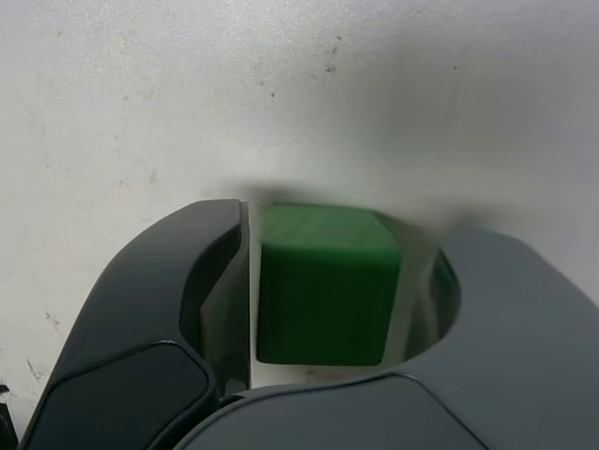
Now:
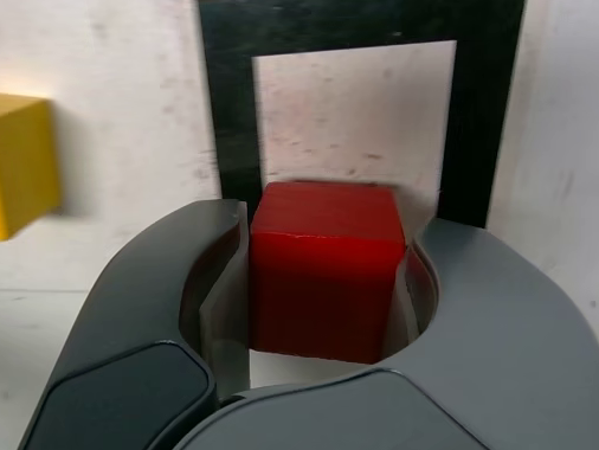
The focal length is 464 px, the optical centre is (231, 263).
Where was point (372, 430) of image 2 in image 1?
on the gripper
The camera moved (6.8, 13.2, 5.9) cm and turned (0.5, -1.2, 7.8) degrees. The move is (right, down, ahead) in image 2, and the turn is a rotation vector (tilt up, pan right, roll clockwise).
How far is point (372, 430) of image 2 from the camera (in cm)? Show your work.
Match in image 1: it moves with the camera, so can't triangulate
Estimated depth ≈ 5.8 cm
